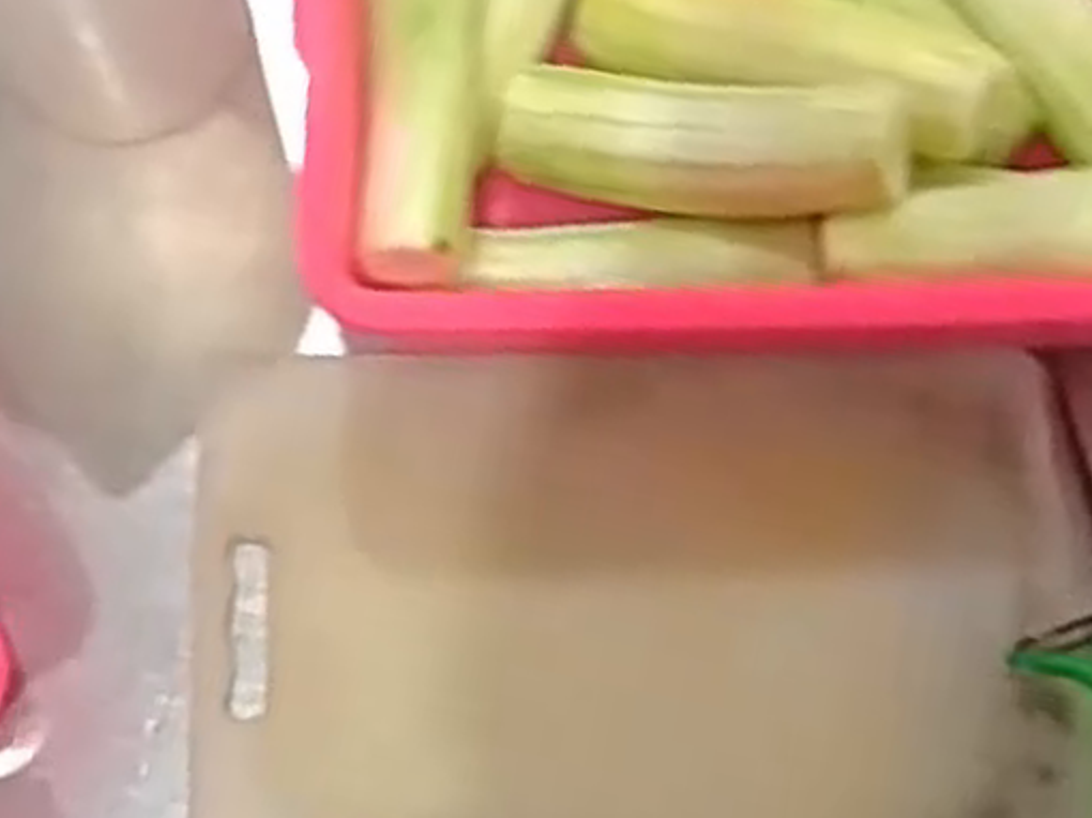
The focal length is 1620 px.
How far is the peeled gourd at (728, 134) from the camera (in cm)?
63.5
